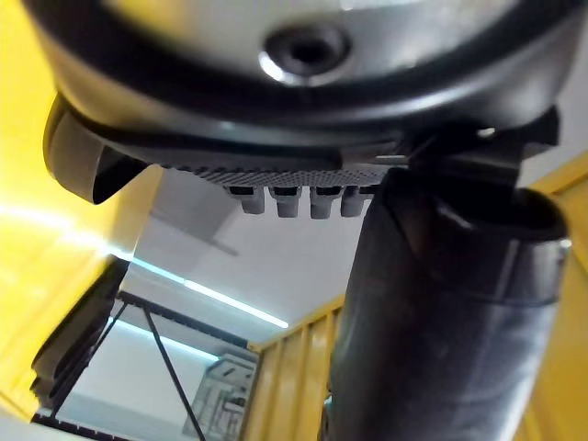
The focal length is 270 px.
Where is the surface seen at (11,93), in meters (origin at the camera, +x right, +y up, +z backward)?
(-0.135, 0.066, -0.121)

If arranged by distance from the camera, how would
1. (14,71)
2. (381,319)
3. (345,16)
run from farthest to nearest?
(14,71)
(381,319)
(345,16)

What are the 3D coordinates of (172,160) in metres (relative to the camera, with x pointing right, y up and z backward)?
(-0.031, 0.017, -0.063)

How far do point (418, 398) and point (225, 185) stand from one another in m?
0.078

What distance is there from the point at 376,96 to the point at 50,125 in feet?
0.589

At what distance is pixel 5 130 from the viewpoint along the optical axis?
13.0 centimetres

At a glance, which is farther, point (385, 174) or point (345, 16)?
point (385, 174)

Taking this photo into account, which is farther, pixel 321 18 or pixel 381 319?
pixel 381 319

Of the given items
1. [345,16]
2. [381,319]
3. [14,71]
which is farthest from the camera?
[14,71]

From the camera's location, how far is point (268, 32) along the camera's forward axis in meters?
0.041

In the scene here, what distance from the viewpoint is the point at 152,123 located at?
5.2 centimetres

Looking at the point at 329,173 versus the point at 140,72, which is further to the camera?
the point at 329,173

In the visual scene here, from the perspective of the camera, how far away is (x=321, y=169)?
66 millimetres

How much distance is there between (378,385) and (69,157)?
0.186 metres

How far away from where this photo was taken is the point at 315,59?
4.4cm

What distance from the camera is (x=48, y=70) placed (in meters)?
0.124

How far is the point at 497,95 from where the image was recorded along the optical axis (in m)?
0.045

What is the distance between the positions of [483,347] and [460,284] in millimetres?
13

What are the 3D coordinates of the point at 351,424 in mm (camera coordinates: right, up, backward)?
(11, -47, -70)

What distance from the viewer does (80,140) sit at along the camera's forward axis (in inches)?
5.60

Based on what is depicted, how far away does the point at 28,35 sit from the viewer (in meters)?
0.106
